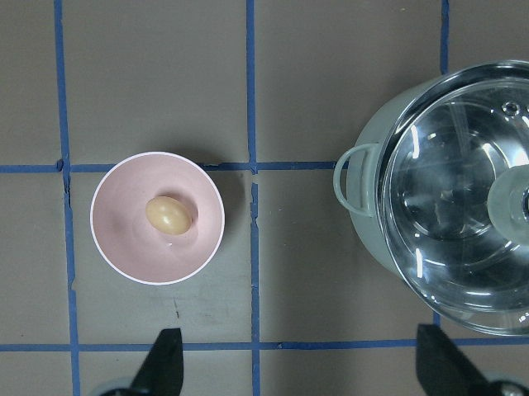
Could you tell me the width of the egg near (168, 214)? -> 5.9cm
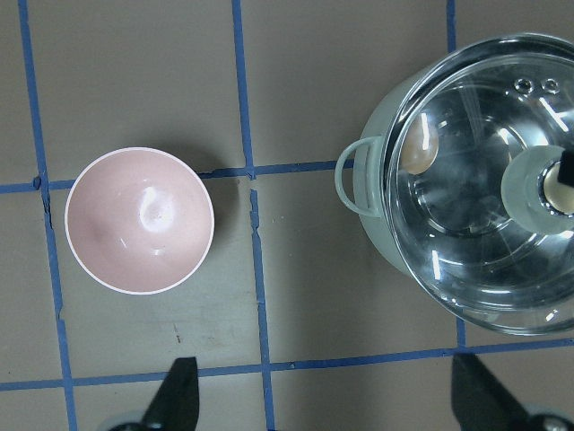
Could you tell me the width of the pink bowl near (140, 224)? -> 14.3cm
